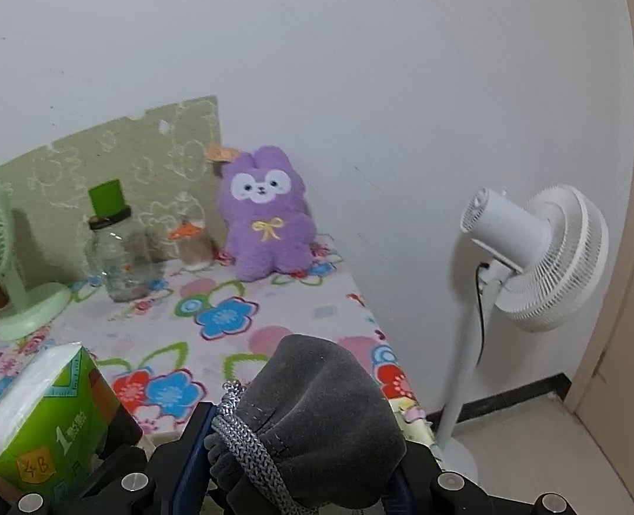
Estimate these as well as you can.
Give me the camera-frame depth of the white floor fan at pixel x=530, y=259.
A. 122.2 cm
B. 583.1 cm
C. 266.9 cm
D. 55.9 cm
D. 55.9 cm
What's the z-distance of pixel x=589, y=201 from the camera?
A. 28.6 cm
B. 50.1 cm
B. 50.1 cm
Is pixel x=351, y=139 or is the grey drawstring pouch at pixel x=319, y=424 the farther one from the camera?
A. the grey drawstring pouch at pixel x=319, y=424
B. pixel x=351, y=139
B. pixel x=351, y=139
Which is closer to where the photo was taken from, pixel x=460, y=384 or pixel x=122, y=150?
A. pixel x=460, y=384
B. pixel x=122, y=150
B. pixel x=122, y=150
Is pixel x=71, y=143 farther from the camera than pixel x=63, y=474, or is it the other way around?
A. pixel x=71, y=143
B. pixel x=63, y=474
A. pixel x=71, y=143
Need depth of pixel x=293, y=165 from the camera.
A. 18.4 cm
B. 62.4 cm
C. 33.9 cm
B. 62.4 cm
